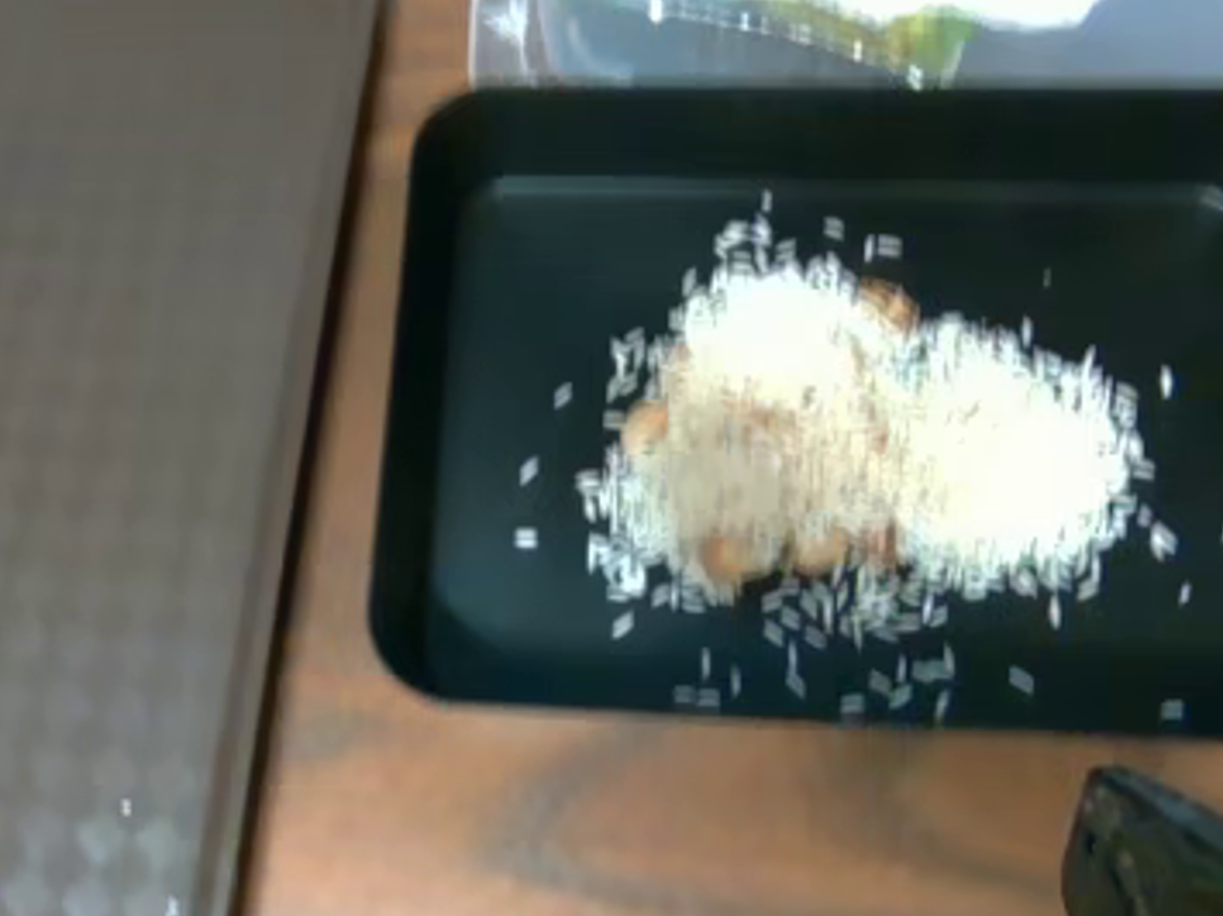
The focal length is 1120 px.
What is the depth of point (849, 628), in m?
0.315
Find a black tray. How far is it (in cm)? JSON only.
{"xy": [1148, 222], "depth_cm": 34.7}
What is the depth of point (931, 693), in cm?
30.8
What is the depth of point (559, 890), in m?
0.302
